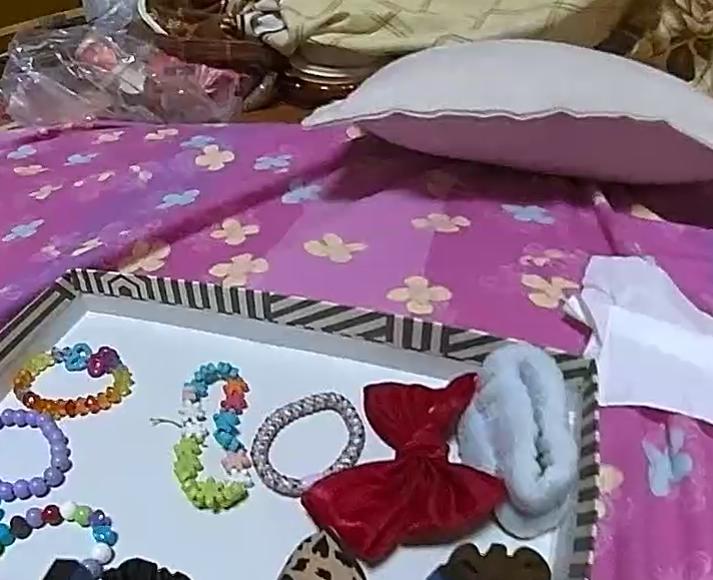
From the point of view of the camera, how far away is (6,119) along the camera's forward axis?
35.31 inches

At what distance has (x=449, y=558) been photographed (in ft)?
0.741

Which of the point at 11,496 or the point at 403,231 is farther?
the point at 403,231

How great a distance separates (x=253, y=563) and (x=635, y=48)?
0.879 m

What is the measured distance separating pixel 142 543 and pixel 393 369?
0.164 m

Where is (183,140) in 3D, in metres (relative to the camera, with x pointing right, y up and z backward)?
(-0.197, 0.183, -0.695)

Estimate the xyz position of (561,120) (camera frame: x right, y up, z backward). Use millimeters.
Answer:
(161, 136, -450)

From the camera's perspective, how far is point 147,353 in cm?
35.9

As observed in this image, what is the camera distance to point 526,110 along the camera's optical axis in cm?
45.1

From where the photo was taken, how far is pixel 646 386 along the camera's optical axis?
0.312m

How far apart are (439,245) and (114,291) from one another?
0.235 metres

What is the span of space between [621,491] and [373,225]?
11.22 inches

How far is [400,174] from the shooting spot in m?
0.564

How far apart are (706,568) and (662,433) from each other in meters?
0.087

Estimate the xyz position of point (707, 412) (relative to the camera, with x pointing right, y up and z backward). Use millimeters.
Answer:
(197, -56, -295)

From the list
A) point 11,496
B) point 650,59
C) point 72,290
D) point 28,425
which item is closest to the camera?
point 11,496

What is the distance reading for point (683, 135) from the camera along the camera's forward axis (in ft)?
1.413

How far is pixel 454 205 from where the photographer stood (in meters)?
0.517

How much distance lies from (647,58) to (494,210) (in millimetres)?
518

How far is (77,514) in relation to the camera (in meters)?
0.254

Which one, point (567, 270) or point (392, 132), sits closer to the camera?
point (567, 270)

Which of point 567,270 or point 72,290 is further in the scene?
point 567,270

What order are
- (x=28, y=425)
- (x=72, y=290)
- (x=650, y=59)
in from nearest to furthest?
(x=28, y=425) → (x=72, y=290) → (x=650, y=59)
